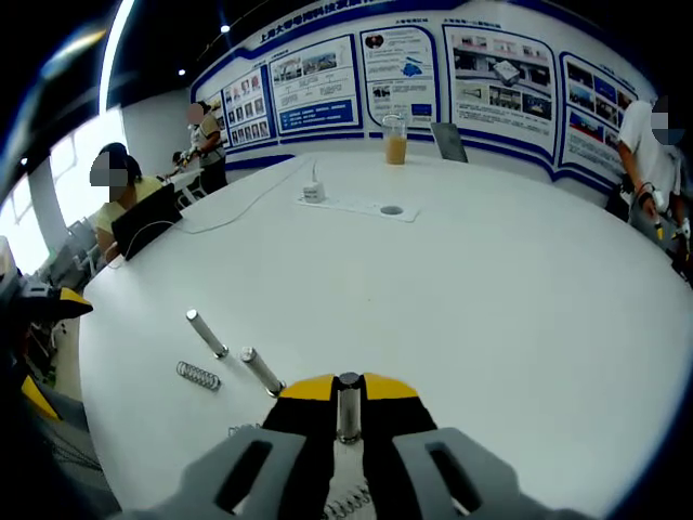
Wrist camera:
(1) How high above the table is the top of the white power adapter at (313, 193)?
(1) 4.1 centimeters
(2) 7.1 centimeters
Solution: (1)
